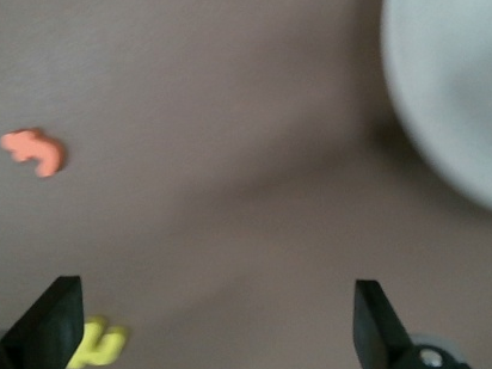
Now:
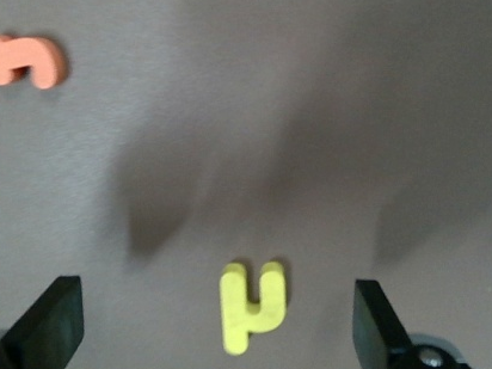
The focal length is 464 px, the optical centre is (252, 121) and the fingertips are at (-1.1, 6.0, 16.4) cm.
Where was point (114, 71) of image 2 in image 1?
[98, 162]
